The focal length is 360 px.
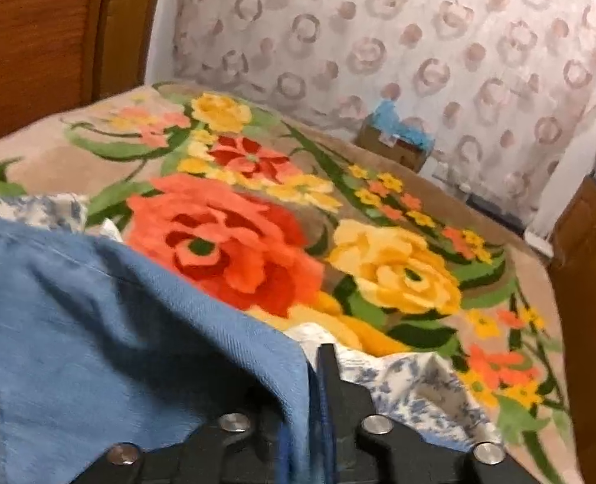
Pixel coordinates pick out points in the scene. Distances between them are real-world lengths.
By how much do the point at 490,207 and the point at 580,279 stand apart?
57.3 cm

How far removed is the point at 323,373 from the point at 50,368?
0.357 feet

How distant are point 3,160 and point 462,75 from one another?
1686 mm

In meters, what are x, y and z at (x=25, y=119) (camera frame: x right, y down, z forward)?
(-0.757, -0.351, 0.759)

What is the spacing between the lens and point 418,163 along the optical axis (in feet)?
4.808

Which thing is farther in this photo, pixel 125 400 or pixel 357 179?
pixel 357 179

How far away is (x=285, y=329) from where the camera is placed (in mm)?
524

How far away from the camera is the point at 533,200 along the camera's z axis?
1.525m

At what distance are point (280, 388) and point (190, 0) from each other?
204.7 cm

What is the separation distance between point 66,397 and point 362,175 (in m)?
0.944

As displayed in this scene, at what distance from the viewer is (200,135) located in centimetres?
90.9

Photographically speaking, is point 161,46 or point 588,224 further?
point 161,46

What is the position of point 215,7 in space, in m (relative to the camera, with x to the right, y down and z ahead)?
(-0.420, -1.201, 1.547)

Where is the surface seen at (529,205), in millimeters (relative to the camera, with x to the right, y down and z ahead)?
(1153, -195, 1546)

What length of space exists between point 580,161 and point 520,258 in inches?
38.13

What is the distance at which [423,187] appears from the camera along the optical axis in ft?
3.460

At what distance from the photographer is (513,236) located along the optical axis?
40.52 inches

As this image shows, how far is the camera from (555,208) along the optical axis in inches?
60.37

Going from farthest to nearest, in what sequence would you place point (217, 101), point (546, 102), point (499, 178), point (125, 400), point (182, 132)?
point (499, 178) → point (546, 102) → point (217, 101) → point (182, 132) → point (125, 400)

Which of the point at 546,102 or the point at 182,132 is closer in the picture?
the point at 182,132

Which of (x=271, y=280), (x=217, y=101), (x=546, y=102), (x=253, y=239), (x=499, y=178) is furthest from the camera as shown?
(x=499, y=178)

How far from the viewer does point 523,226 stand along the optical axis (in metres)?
1.605

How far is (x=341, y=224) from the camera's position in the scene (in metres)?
0.780
